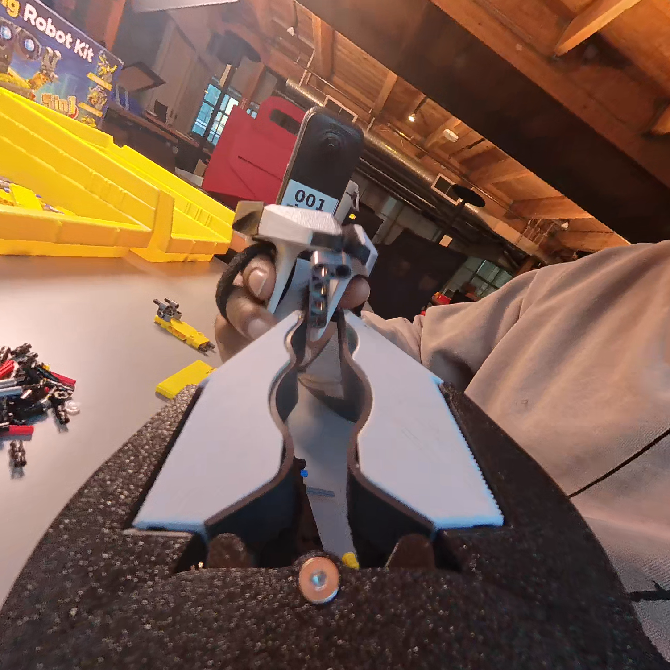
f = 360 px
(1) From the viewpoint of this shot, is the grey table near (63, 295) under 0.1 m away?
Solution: no
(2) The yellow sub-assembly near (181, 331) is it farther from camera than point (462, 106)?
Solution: no
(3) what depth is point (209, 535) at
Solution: Roughly 6.1 cm.
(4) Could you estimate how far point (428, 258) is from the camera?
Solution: It's 138.1 cm away.
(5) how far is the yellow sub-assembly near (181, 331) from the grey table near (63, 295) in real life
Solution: Just about 10.6 cm.
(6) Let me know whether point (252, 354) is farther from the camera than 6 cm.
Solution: yes
